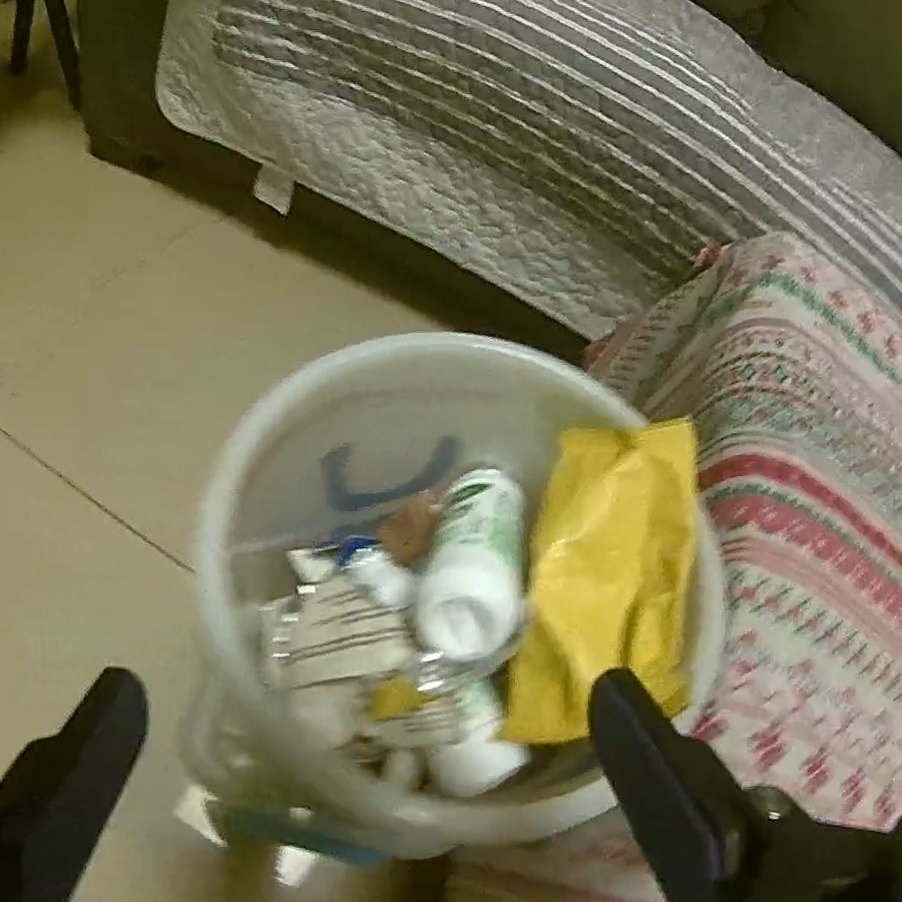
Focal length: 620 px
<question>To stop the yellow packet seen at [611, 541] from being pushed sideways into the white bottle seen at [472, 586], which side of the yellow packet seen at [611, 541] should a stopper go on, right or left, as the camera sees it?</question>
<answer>Left.</answer>
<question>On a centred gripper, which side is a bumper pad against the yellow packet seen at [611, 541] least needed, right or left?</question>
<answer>Left.</answer>
